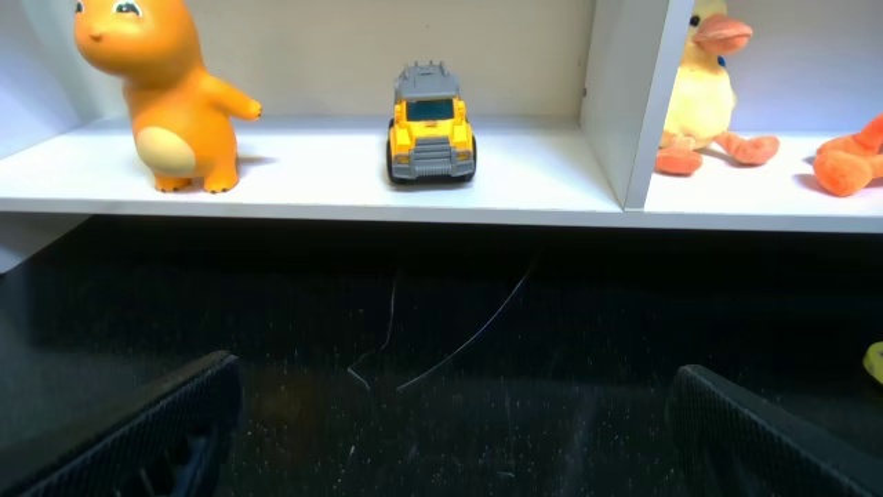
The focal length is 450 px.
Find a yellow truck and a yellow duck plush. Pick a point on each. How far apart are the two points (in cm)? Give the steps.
Yellow truck: pixel (431, 124), depth ~ 30.1 cm
Yellow duck plush: pixel (704, 90), depth ~ 32.3 cm
Offset across the image ~ 20.2 cm
Depth offset = 32.3 - 30.1 = 2.2 cm
Distance = sqrt(offset across the image**2 + depth offset**2) = sqrt(20.2**2 + 2.2**2) = 20.3 cm
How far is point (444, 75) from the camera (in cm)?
31.3
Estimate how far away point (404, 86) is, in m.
0.308
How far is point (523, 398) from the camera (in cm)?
27.6
